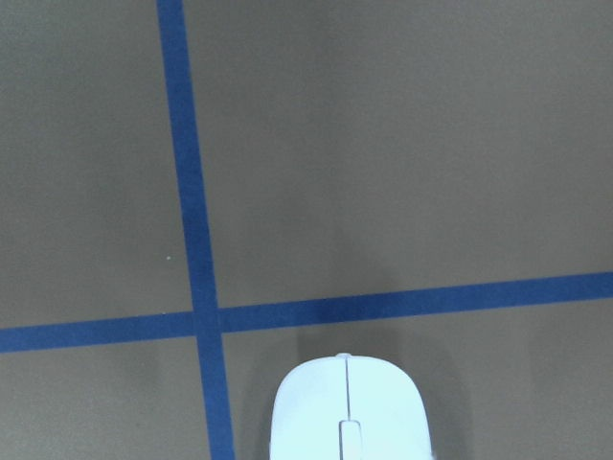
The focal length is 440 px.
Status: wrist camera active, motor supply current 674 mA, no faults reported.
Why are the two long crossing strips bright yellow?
The two crossing strips are not yellow; they are dark blue.
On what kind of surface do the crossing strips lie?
On a plain grey surface.
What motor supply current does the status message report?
674 mA
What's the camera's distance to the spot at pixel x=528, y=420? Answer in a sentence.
The image puts the spot at pixel x=528, y=420 at a depth of 6.7 inches.
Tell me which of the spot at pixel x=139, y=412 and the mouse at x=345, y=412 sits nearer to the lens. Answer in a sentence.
Measured from the camera, the closer of the spot at pixel x=139, y=412 and the mouse at x=345, y=412 is the mouse at x=345, y=412.
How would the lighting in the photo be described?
Dim and fairly even.
